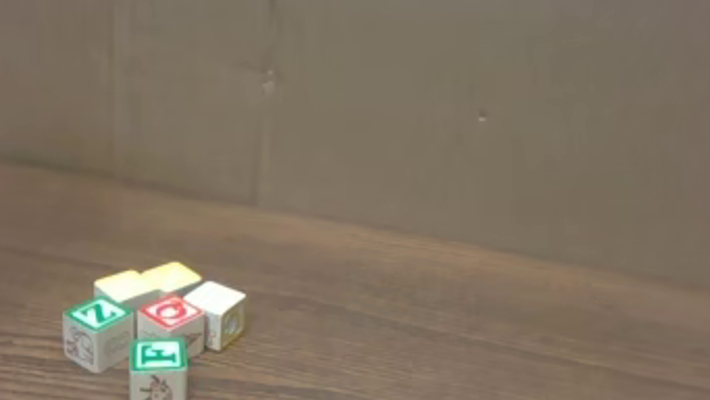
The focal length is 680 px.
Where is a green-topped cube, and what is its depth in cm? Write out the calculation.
Position in the image: (159, 365)
Edges: (130, 376), (186, 376)
Size in the image = 186 - 130 = 56 px
Physical size ≈ 3.0 cm
Depth = focal length × physical size / size in the image = 680 × 3.0 / 56 = 36.4 cm
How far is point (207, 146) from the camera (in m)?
0.660
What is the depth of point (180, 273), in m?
0.467
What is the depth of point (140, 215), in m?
0.619
